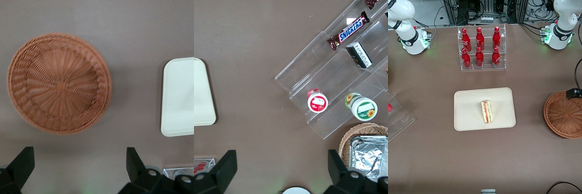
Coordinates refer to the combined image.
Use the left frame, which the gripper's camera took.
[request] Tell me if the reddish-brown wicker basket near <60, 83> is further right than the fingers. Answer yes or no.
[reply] no
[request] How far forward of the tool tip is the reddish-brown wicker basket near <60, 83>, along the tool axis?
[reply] approximately 329 millimetres
